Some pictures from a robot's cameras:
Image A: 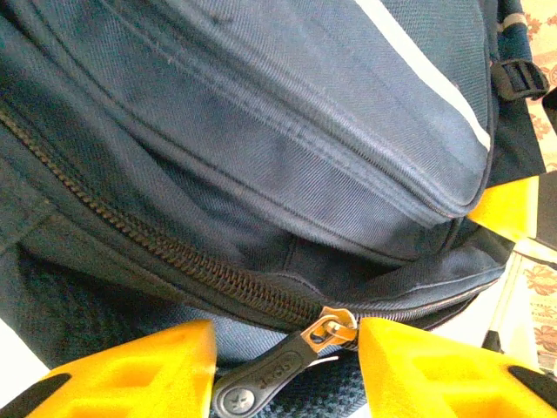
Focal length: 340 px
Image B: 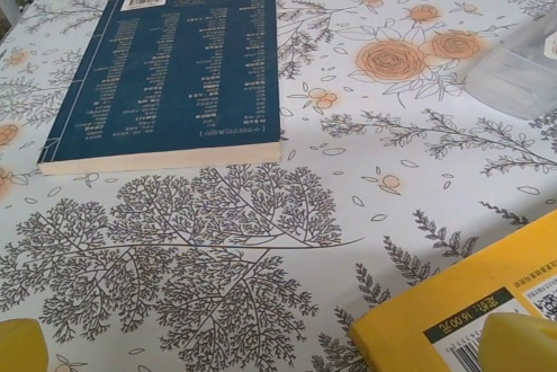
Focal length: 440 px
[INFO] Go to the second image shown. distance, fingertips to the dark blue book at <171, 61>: 21 cm
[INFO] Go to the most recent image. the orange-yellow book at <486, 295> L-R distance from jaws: right by 8 cm
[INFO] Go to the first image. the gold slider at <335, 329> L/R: right
